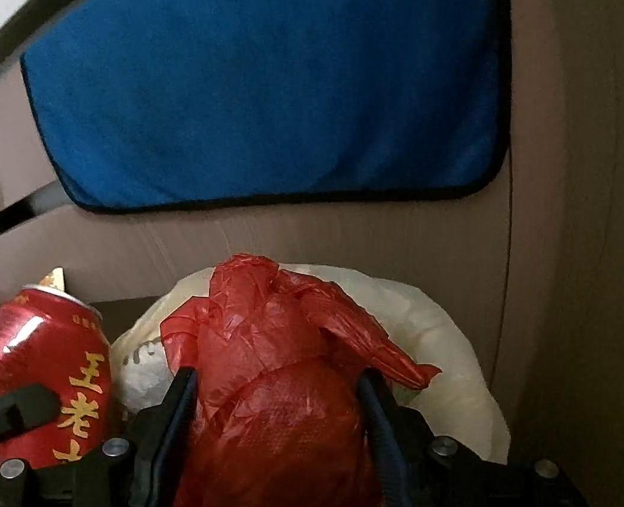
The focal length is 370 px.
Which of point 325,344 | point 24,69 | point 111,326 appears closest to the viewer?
point 325,344

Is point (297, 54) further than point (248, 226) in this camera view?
No

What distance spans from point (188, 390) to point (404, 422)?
60mm

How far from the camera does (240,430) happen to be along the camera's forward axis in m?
0.08

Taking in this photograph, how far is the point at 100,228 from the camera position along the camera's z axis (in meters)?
0.31

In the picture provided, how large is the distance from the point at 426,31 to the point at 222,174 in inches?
6.71

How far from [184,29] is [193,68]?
2.9 cm

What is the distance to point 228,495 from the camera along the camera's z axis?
0.254 ft

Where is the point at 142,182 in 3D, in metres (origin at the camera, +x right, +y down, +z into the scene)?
(-0.134, -0.058, 0.266)

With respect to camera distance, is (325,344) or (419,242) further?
(419,242)

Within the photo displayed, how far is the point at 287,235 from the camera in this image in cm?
28.2

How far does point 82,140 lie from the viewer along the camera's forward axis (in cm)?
24.8

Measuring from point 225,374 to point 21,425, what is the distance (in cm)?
10.6

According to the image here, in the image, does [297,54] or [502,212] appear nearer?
[297,54]

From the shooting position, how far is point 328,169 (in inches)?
9.57

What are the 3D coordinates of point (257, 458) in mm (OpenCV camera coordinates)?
(-13, 51, 80)

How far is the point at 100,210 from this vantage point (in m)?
0.29

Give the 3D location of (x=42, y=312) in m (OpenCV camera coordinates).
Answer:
(-0.125, 0.025, 0.135)

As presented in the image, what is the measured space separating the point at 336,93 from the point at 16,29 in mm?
286

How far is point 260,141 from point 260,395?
18.9 cm

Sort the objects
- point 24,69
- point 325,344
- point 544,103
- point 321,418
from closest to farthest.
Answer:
point 321,418 → point 325,344 → point 544,103 → point 24,69

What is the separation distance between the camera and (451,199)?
0.24m

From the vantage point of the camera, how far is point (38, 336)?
13.1 centimetres
